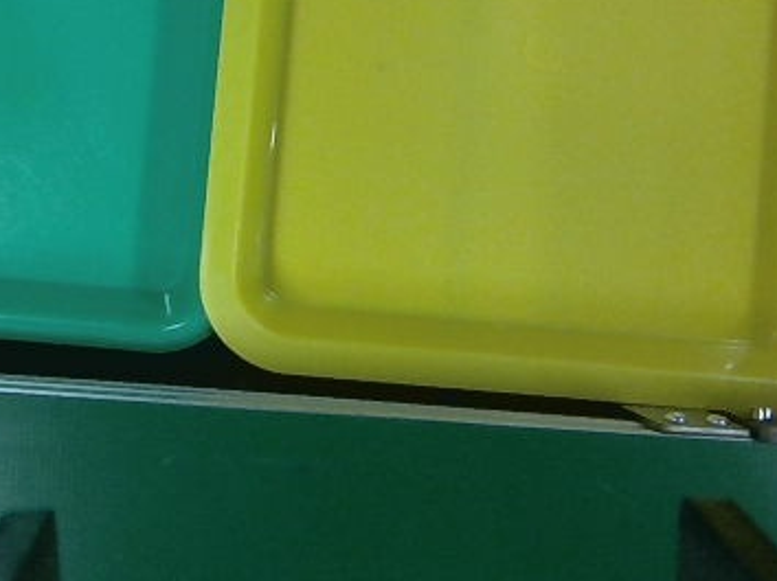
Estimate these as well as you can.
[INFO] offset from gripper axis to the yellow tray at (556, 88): right: 98 mm, up: 58 mm
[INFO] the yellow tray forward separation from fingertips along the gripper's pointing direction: 266 mm
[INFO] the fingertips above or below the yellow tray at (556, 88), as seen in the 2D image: below
